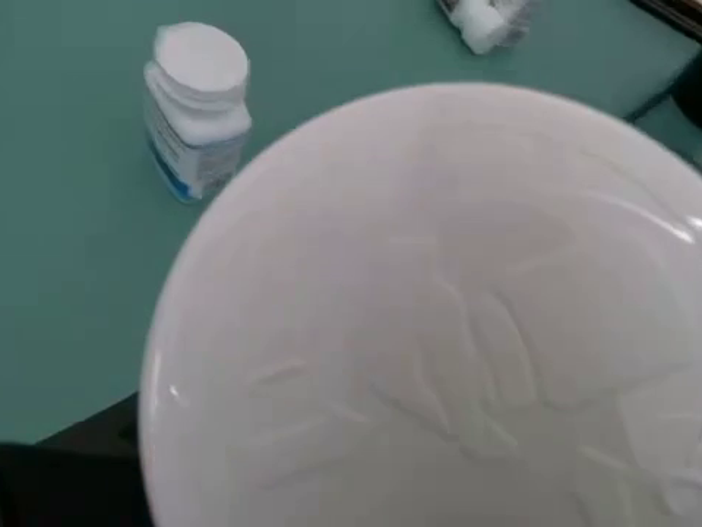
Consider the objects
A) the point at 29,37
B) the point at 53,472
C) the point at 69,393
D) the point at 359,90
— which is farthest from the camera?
the point at 359,90

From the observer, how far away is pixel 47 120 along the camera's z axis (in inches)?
9.88

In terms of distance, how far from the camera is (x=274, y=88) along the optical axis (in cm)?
31.7

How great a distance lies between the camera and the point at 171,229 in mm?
255

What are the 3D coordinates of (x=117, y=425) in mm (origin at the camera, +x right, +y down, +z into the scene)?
(-32, 22, 63)

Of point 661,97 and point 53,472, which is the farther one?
point 661,97

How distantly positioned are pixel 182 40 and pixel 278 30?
0.154 meters

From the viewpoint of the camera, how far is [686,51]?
0.559 meters

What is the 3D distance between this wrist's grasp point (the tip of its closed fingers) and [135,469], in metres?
0.065

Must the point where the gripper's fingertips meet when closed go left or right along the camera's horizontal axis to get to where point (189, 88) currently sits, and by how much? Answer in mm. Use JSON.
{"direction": "left", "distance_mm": 77}

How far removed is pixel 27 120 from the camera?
247 mm

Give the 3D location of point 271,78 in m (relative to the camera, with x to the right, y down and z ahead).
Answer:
(-0.054, -0.125, 0.320)

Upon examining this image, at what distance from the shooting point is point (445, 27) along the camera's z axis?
0.410 meters

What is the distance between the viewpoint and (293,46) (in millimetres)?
338

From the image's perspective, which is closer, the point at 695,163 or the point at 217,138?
the point at 217,138

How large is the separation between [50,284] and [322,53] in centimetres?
23.9

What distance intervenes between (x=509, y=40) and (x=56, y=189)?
0.380 metres

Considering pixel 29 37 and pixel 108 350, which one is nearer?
pixel 108 350

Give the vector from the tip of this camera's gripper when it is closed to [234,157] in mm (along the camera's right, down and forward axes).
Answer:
(-70, -74, 137)

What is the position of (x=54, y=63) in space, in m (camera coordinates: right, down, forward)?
(-0.168, -0.113, 0.264)

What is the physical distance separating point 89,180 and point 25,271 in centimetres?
5.7

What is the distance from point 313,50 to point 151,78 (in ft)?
0.540

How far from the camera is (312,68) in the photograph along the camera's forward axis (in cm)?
33.7

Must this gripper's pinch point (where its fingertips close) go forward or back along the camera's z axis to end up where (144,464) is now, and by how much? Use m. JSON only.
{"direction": "back", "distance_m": 0.055}

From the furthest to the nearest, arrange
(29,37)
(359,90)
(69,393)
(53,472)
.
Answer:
1. (359,90)
2. (29,37)
3. (69,393)
4. (53,472)

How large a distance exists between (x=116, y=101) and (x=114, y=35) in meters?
0.049

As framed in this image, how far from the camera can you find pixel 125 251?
24.2 cm
